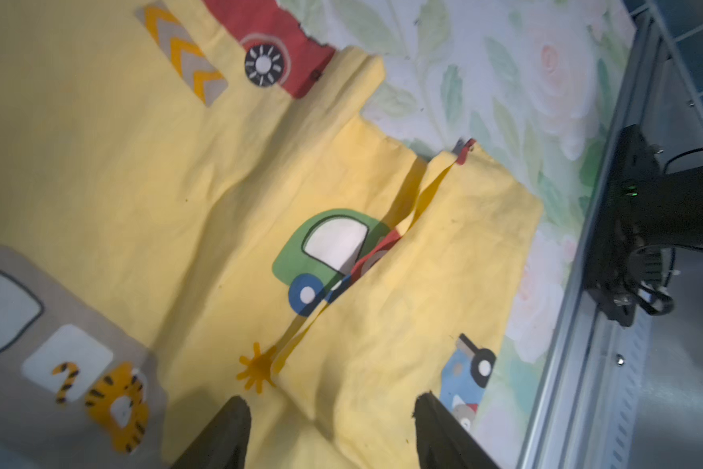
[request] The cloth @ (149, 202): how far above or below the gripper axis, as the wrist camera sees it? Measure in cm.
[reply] 5.6 up
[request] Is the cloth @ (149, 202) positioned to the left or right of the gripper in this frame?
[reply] left
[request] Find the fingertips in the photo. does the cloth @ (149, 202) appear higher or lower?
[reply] higher
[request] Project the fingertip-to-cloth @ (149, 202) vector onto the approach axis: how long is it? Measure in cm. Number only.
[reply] 3.7
